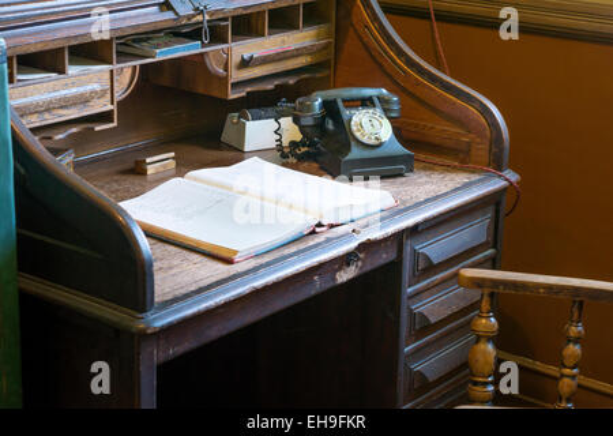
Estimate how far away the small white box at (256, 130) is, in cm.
327.3
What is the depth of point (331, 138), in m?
3.168
